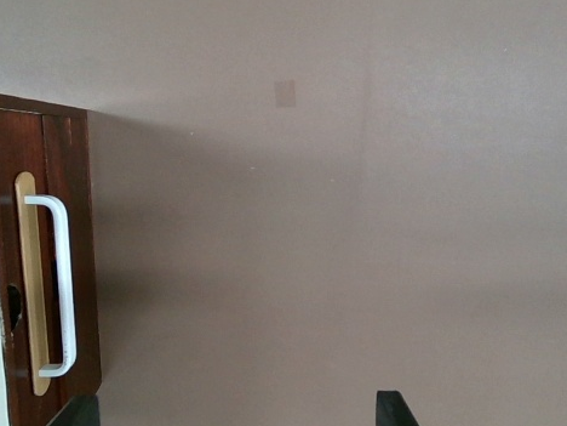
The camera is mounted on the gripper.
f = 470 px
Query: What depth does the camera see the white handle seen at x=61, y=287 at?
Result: about 41.2 centimetres
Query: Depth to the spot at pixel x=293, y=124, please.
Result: about 54.8 centimetres
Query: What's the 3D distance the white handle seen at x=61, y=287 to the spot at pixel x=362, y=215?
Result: about 33.9 centimetres
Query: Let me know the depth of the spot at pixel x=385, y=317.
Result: about 59.0 centimetres
